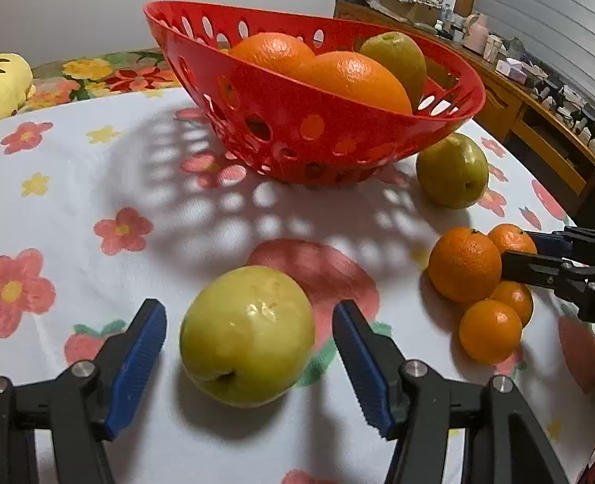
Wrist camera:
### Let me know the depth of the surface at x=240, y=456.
Close to 0.105m.

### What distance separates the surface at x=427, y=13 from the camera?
Estimated at 1.375m.

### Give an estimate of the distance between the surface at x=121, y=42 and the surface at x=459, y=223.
Best guess: 2.086m.

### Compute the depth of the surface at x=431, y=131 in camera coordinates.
Somewhere near 0.141m.

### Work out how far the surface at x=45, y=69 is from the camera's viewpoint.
0.775m or so.

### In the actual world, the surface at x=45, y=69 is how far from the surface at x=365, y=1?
1.932m

